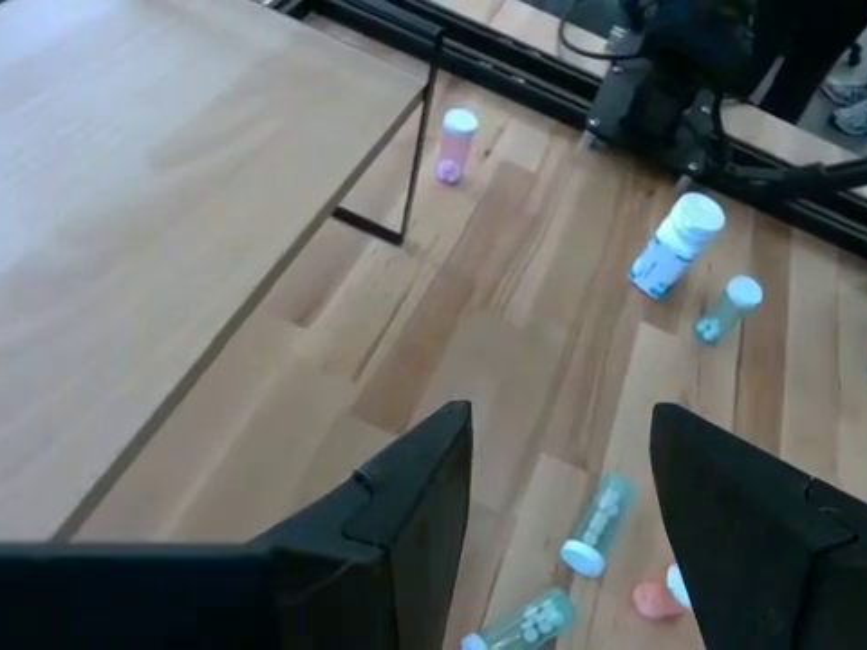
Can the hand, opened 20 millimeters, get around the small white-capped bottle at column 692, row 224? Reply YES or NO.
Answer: NO.
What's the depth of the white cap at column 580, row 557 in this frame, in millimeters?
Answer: About 349 millimeters.
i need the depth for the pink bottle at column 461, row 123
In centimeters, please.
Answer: About 46 centimeters.
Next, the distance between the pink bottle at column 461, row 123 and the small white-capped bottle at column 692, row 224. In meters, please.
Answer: About 0.20 meters.
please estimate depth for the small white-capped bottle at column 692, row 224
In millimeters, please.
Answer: About 435 millimeters.
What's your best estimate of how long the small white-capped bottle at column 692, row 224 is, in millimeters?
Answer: About 91 millimeters.
